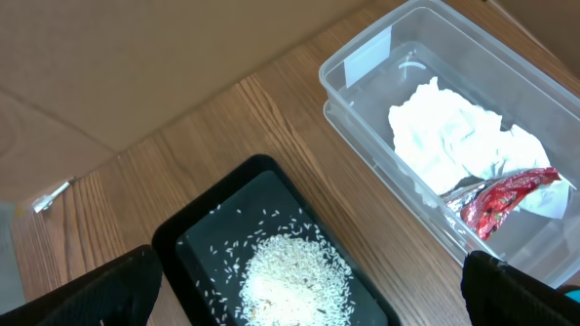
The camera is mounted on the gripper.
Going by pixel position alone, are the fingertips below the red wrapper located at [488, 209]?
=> Yes.
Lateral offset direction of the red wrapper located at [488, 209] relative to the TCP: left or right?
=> Right.
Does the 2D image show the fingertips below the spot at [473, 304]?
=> No.
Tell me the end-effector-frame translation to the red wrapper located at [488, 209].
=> Right: 8.0 inches, then down: 5.9 inches, then forward: 9.0 inches.
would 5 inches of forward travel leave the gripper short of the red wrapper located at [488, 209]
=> Yes.
